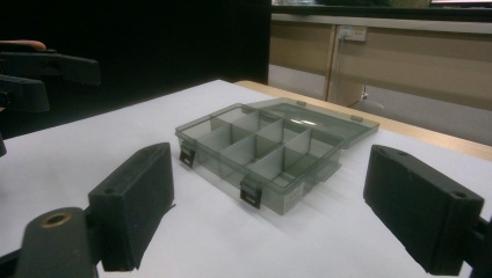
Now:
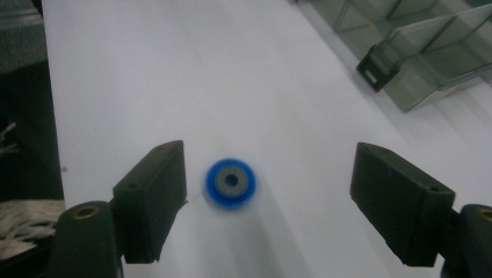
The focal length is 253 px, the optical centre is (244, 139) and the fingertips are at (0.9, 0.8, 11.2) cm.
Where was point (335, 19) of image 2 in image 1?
[218, 171]
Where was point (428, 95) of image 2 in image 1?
[284, 200]
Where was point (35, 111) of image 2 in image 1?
out of view
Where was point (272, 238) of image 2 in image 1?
out of view
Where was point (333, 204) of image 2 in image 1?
out of view
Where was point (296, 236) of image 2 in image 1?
out of view
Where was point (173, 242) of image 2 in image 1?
out of view
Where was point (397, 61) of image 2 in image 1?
[257, 186]
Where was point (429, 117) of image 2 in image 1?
[301, 211]
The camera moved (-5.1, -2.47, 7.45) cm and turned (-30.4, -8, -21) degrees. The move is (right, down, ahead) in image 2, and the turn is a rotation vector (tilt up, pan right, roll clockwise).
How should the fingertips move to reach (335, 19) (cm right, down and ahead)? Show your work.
Match in image 1: (218, 171)
Lens distortion: small
Without the rotation = (218, 171) rotated by (30.4, 8, 21) degrees = (269, 28)
Disparity in x = 269 - 335 = -66 px
Pixels from centre = 269 - 244 = 25 px
Depth = (focal length * move right - pixels from centre * move ahead) / disparity = (253 * (-5.1) - 25 * 7.45) / (-66) = (-1290.3 - 186.25) / (-66) = -1476.55 / (-66) = 22.4 cm
Right of the camera ≈ 8.1 cm
Down from the camera ≈ -10.8 cm
From the fingertips = (right, down, depth) - fingertips = (8.1, -10.8, 22.4) - (0.9, 0.8, 11.2) = (7.2, -11.6, 11.2) cm
Between the fingers? no
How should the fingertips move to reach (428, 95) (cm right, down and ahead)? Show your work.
Match in image 1: (284, 200)
Lens distortion: small
Without the rotation = (284, 200) rotated by (30.4, 8, 21) degrees = (321, 83)
Disparity in x = 321 - 428 = -107 px
Pixels from centre = 321 - 244 = 77 px
Depth = (focal length * move right - pixels from centre * move ahead) / disparity = (253 * (-5.1) - 77 * 7.45) / (-107) = (-1290.3 - 573.65) / (-107) = -1863.95 / (-107) = 17.4 cm
Right of the camera ≈ 12.8 cm
Down from the camera ≈ -3.1 cm
From the fingertips = (right, down, depth) - fingertips = (12.8, -3.1, 17.4) - (0.9, 0.8, 11.2) = (11.9, -3.9, 6.2) cm
Between the fingers? no
